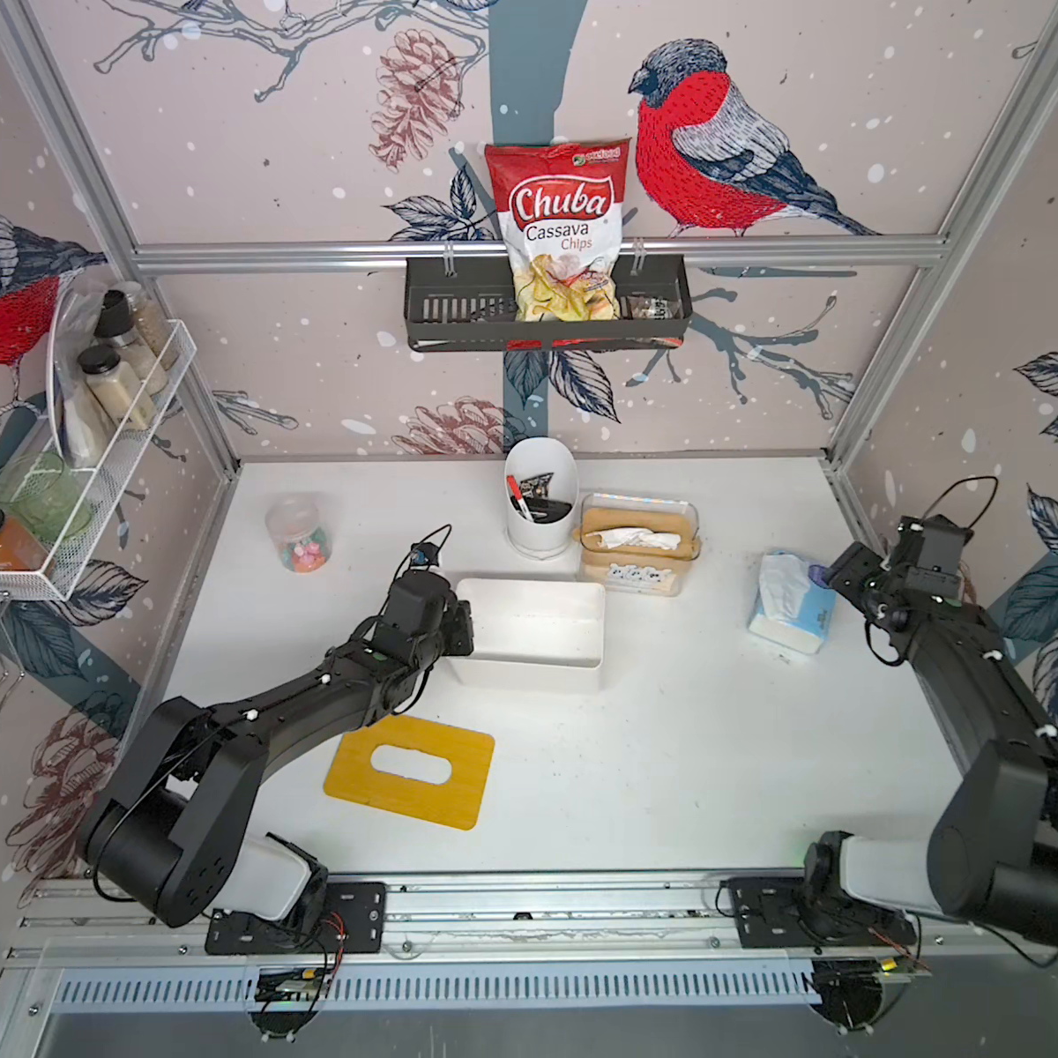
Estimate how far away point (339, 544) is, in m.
1.100
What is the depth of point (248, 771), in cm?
44.0
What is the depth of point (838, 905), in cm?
69.0
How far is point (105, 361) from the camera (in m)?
0.763
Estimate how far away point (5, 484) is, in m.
0.702
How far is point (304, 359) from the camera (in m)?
1.109
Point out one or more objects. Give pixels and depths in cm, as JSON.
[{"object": "clear plastic tissue box", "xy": [627, 544], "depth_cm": 94.9}, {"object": "bamboo tissue box lid", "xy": [679, 522], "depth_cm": 103.1}, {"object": "white pen holder cup", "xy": [540, 473], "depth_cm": 105.1}, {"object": "red Chuba chips bag", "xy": [562, 213], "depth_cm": 81.8}, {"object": "white wire spice rack", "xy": [115, 363], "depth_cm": 77.0}, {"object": "green jar", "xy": [46, 495], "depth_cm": 68.8}]
